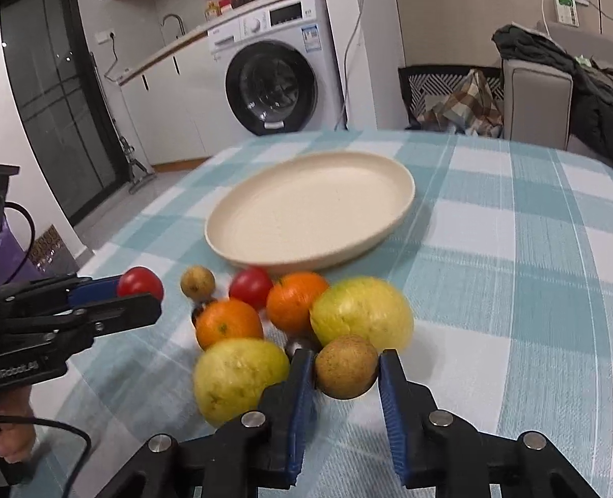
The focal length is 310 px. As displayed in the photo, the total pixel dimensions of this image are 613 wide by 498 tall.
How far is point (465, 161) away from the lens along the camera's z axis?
33.4 cm

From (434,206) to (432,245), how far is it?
58mm

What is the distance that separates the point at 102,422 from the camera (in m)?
0.169

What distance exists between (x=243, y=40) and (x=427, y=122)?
98.7 cm

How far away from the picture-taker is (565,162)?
0.968 ft

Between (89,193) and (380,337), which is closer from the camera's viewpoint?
(380,337)

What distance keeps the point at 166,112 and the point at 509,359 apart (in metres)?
2.204

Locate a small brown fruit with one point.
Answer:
(346, 365)

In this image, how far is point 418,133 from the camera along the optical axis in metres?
0.430

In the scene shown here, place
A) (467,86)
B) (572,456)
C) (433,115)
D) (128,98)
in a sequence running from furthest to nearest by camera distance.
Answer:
1. (128,98)
2. (433,115)
3. (467,86)
4. (572,456)

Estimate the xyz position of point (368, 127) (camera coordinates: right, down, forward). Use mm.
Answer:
(245, -513, 1216)

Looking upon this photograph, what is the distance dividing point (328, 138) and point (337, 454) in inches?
17.88

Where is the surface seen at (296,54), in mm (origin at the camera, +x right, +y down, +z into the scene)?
(-62, -770, 1062)

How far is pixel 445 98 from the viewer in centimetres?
134.0

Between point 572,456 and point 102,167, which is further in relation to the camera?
point 102,167

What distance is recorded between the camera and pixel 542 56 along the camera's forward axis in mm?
572

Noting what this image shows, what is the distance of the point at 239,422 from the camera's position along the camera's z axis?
70 millimetres

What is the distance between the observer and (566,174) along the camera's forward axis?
0.894 ft
